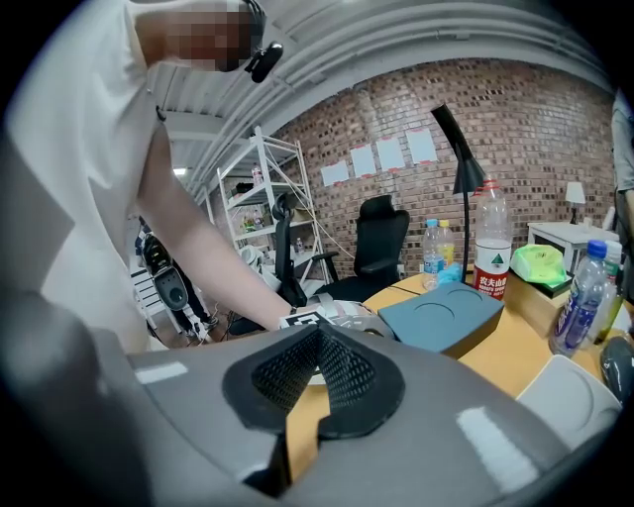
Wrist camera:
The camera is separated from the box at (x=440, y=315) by 0.22 m.
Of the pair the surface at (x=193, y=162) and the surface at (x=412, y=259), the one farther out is the surface at (x=193, y=162).
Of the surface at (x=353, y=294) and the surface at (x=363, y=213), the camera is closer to the surface at (x=353, y=294).
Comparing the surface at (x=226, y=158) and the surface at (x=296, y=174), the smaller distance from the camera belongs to the surface at (x=296, y=174).
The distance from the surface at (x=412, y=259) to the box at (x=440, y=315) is 1.28 m.
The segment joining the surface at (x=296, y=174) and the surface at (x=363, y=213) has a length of 1.00 m.
